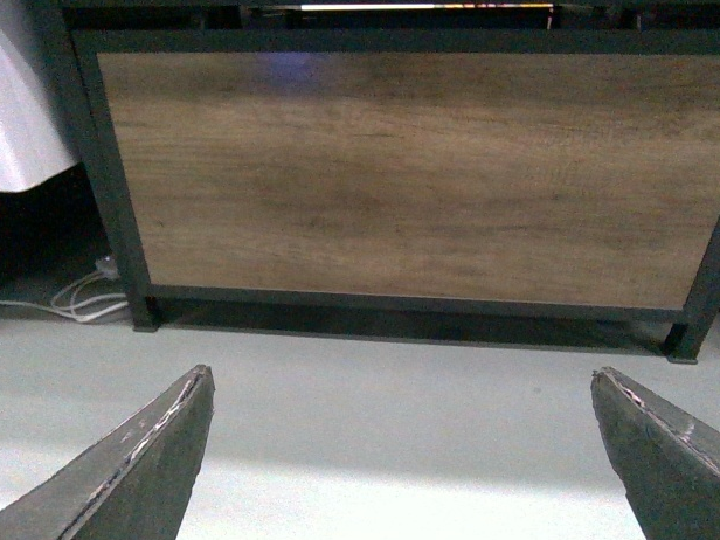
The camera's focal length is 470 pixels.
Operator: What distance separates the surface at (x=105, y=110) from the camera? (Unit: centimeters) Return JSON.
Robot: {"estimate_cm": 71.5}
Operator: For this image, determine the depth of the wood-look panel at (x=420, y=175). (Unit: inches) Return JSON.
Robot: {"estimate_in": 28.7}
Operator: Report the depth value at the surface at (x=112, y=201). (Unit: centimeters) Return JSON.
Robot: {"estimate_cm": 79.3}
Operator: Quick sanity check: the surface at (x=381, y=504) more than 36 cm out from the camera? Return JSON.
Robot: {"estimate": true}
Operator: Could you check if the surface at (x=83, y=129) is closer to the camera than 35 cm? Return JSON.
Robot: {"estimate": false}
